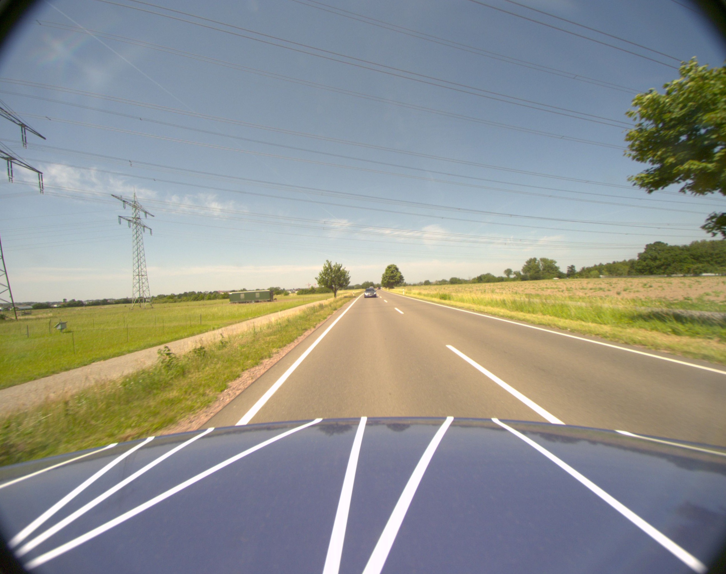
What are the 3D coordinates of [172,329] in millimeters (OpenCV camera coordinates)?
(-15311, 3146, 20329)

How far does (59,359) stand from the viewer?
11.6m

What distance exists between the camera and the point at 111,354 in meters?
12.0

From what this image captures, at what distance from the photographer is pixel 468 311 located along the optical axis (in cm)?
1521

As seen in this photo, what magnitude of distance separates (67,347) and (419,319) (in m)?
20.0

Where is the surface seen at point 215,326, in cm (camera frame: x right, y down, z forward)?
(-1212, 299, 2069)

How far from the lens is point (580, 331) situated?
26.5 feet

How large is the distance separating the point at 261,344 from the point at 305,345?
2076 millimetres

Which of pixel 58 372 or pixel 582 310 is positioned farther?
pixel 582 310

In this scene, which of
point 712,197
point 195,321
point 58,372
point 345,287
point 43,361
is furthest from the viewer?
point 345,287

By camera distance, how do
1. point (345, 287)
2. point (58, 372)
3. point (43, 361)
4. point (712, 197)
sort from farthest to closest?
point (345, 287), point (43, 361), point (58, 372), point (712, 197)

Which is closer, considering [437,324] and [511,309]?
[437,324]

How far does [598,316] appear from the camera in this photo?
9.18 m

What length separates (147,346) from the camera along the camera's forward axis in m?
13.4

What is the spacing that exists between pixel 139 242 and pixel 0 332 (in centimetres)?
5806

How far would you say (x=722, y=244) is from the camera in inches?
253

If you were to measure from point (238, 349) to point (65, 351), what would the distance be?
43.8 feet

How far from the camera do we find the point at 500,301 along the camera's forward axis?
1857 cm

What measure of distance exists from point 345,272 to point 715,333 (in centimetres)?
3853

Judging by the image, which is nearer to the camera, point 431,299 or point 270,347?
point 270,347

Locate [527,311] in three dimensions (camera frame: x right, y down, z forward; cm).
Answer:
(836, 111, 1304)

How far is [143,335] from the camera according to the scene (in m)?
17.8

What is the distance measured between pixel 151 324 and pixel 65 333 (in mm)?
5608
